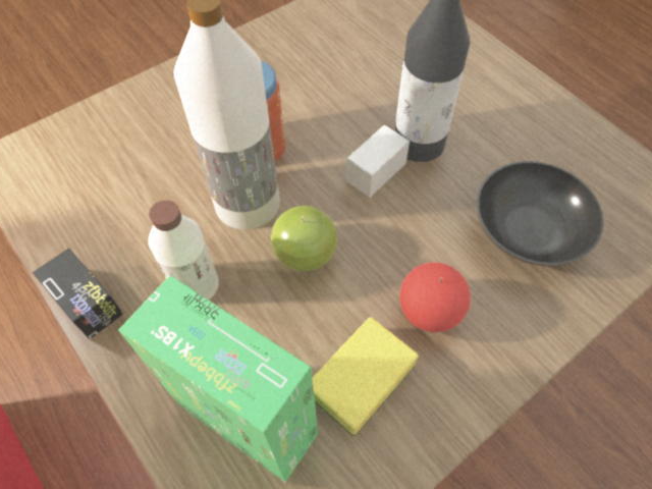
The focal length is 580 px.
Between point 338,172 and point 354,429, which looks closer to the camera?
point 354,429

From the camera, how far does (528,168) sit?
77.4 centimetres

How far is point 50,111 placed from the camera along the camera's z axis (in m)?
1.793

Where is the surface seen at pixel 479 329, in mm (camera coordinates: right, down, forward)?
(185, 103, 691)

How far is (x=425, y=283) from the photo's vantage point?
64.2 cm

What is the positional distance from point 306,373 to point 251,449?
6.27 inches

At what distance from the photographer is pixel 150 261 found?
2.452ft

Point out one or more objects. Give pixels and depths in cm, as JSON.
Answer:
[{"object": "bottle", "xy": [181, 249], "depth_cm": 61.6}, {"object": "box", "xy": [78, 293], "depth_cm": 66.6}, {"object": "bowl", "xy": [539, 213], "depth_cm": 77.4}]

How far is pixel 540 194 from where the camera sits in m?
0.782

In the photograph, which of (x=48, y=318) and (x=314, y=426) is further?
(x=48, y=318)

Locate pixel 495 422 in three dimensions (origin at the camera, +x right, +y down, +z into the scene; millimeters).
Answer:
(188, 197, 634)

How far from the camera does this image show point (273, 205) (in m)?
0.762

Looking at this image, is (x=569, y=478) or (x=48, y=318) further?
(x=48, y=318)

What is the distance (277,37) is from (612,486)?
3.716 ft

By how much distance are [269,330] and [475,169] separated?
1.221 ft

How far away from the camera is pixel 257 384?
0.440 meters

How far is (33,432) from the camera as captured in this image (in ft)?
4.244

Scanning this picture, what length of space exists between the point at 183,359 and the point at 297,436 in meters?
0.152
